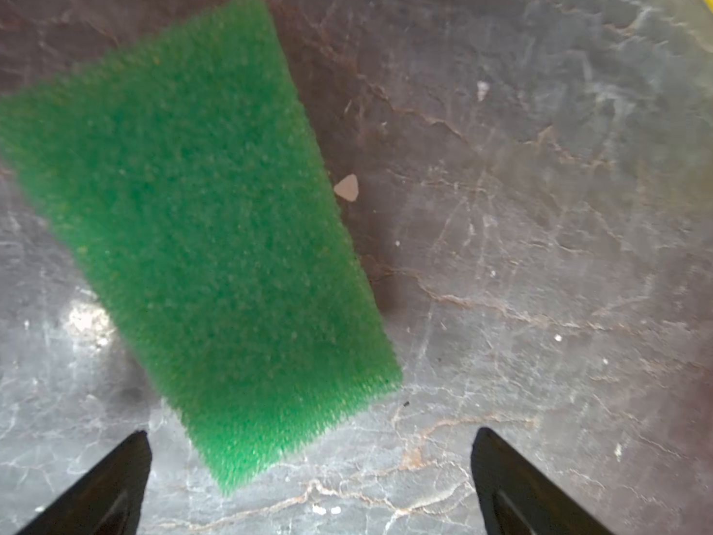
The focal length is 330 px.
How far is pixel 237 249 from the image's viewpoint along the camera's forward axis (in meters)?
0.084

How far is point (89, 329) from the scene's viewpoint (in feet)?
0.298

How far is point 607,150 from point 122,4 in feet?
0.602

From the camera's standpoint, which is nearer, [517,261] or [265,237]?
[265,237]

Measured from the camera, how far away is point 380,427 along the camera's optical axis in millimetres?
143

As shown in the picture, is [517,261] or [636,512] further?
[636,512]

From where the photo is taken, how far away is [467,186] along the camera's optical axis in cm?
13.1

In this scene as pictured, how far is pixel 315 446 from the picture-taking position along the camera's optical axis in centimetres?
13.2

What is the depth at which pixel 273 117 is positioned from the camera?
0.264 feet

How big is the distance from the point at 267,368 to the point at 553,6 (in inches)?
6.07

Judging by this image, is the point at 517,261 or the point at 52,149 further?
the point at 517,261

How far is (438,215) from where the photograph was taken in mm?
129

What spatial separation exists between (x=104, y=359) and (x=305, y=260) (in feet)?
0.237

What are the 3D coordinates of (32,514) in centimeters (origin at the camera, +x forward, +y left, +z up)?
(9.6, 10.9, -7.8)

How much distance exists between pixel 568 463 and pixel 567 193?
0.139 metres

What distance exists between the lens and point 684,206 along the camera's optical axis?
0.181 m

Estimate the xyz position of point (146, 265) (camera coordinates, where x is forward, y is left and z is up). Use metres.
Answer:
(0.076, 0.053, 0.001)

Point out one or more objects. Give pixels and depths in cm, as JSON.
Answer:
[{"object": "green sponge", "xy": [191, 225], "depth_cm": 7.8}, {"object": "floor", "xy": [554, 275], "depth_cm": 16.0}]
